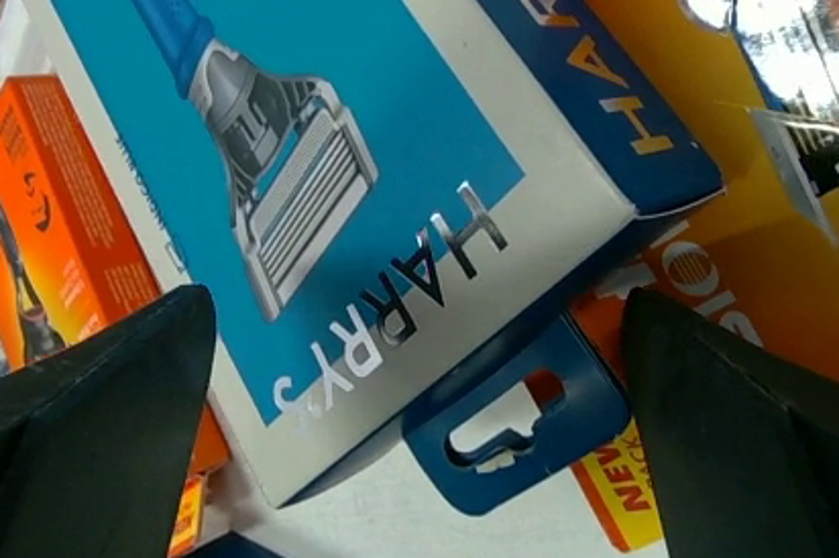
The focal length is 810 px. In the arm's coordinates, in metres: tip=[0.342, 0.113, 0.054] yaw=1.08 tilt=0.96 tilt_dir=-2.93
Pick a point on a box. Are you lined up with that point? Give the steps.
Box: pixel (394, 145)
Spot straight below the gripper: (403, 293)
Gap right in the image ≈ 0.004 m
Gap up in the image ≈ 0.028 m
Image right, in the arm's axes = (cos(yaw), sin(yaw)) = (cos(1.08), sin(1.08)) = (0.471, 0.882)
Image up, in the arm's axes = (-sin(yaw), cos(yaw)) = (-0.882, 0.471)
Move = gap right × image right + gap up × image up = 0.004 × (0.471, 0.882) + 0.028 × (-0.882, 0.471) = (-0.023, 0.017) m
Goal = tip + move = (0.342, 0.113) + (-0.023, 0.017) = (0.319, 0.130) m
Length of the move = √((-0.023)² + 0.017²) = 0.029 m
Lined up (within 0.02 m)? 0.029 ≥ 0.02, so no
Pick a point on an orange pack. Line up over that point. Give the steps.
Orange pack: pixel (64, 271)
Spot straight below the gripper: (403, 293)
Gap right in the image ≈ -0.201 m
Gap up in the image ≈ -0.043 m (measured parallel to the ground, though from here the point appears above the landing spot)
Image right, in the arm's axes = (cos(yaw), sin(yaw)) = (cos(1.08), sin(1.08)) = (0.471, 0.882)
Image up, in the arm's axes = (-sin(yaw), cos(yaw)) = (-0.882, 0.471)
Move = gap right × image right + gap up × image up = -0.201 × (0.471, 0.882) + (-0.043) × (-0.882, 0.471) = (-0.057, -0.198) m
Goal = tip + move = (0.342, 0.113) + (-0.057, -0.198) = (0.285, -0.085) m
Length of the move = √((-0.057)² + (-0.198)²) = 0.206 m
Lined up before moving (within 0.02 m)? 0.206 ≥ 0.02, so no
